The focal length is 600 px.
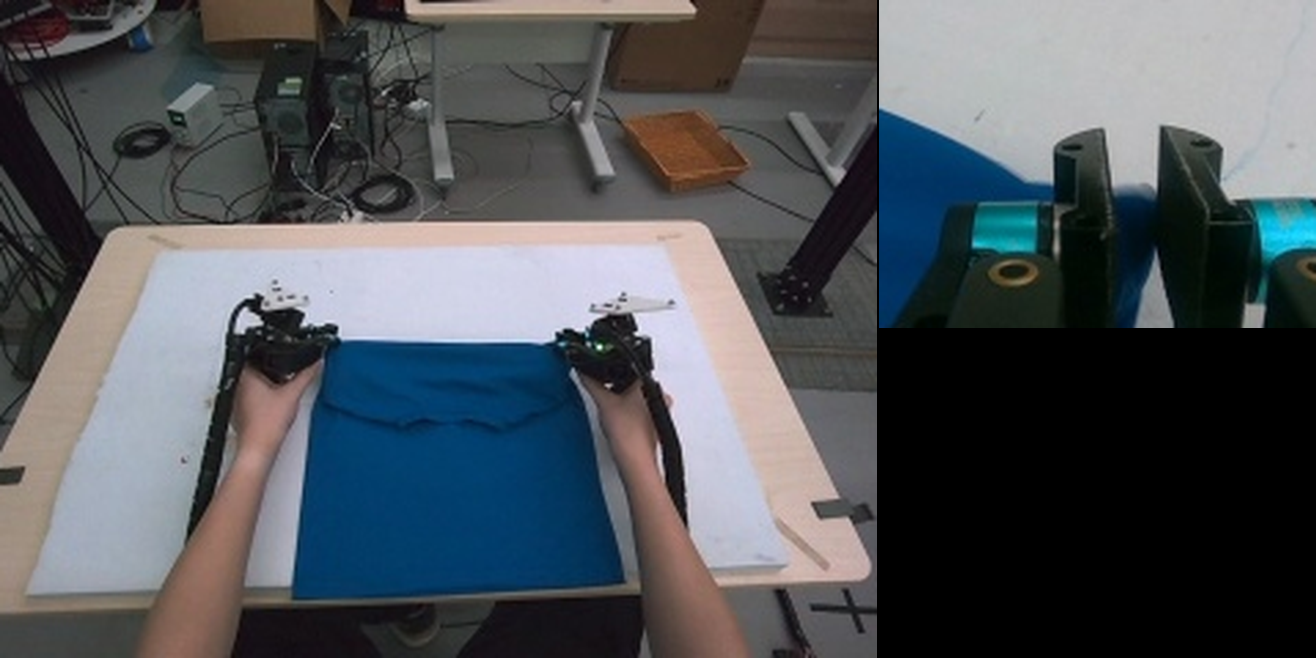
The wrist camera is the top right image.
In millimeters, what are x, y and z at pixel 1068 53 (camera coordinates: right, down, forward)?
(-9, -34, 186)

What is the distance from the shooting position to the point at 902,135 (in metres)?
0.164

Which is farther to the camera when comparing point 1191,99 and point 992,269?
point 1191,99

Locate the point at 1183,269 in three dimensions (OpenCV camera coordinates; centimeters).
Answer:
(1.3, 1.6, 9.2)

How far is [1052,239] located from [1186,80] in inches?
4.16

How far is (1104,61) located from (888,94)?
2.61 inches

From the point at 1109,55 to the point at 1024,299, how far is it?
0.128 metres

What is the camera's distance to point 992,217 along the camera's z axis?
0.085 metres

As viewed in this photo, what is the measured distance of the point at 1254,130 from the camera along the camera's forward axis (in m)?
0.164

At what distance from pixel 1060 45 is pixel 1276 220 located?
11.9 centimetres

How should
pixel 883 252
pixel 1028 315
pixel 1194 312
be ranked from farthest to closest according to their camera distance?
pixel 883 252 → pixel 1194 312 → pixel 1028 315

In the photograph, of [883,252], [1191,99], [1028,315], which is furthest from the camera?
[1191,99]

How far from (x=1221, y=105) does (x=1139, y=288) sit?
68 millimetres

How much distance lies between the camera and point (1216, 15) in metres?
0.193

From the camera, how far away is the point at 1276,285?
7.2 cm

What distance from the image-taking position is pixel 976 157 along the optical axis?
16.1cm

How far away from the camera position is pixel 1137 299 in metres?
0.124

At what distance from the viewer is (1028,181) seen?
15.5 centimetres

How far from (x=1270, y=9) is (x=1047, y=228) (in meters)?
0.140

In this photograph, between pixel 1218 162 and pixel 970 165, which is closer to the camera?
pixel 1218 162

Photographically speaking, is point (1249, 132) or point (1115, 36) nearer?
point (1249, 132)

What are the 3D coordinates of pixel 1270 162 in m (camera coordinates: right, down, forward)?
(0.045, 0.000, 0.157)

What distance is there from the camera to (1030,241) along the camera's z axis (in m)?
0.082
